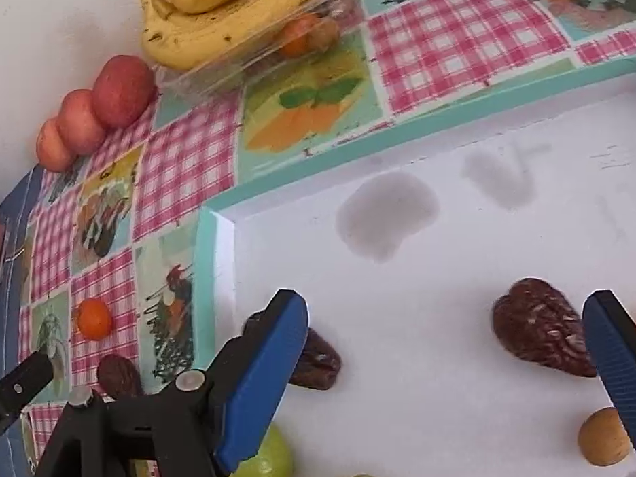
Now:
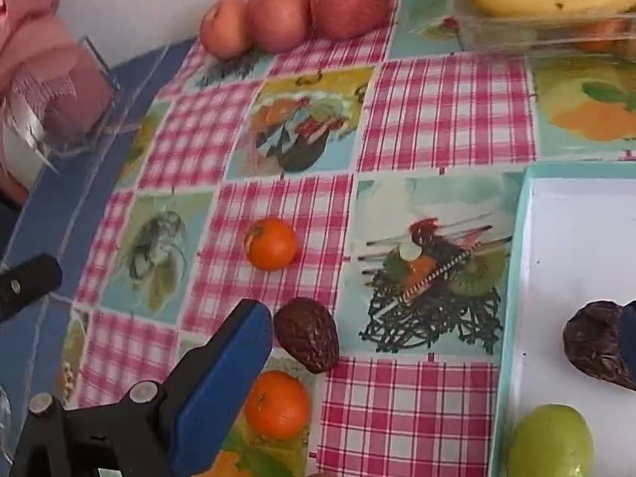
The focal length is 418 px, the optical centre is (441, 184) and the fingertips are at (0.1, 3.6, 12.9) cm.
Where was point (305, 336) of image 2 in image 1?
[112, 383]
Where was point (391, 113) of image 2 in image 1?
[149, 183]
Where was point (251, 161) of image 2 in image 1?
[81, 256]
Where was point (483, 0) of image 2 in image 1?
[172, 63]
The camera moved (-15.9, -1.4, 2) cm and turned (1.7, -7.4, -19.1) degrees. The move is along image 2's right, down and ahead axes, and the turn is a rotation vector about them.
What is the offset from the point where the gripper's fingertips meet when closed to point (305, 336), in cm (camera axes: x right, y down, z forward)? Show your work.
In image 1: (112, 383)
Lens distortion: too large to triangulate
Estimated depth ≈ 19.8 cm
Right of the camera ≈ -7.1 cm
Down from the camera ≈ 7.9 cm
Offset = (right, down, depth) − fingertips = (-7.1, 7.9, 19.8) − (0.1, 3.6, 12.9) = (-7.2, 4.3, 6.9) cm
Between the fingers? no
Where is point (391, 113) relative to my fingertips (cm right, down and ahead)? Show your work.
In image 1: (149, 183)
Lens distortion: too large to triangulate
Estimated depth ≈ 30.1 cm
Right of the camera = (x − centre x) × depth / focal length = (391 − 441) × 30.1 / 418 = -3.6 cm
Down from the camera = (y − centre y) × depth / focal length = (113 − 184) × 30.1 / 418 = -5.1 cm
Offset = (right, down, depth) − fingertips = (-3.6, -5.1, 30.1) − (0.1, 3.6, 12.9) = (-3.7, -8.7, 17.2) cm
Between the fingers? no
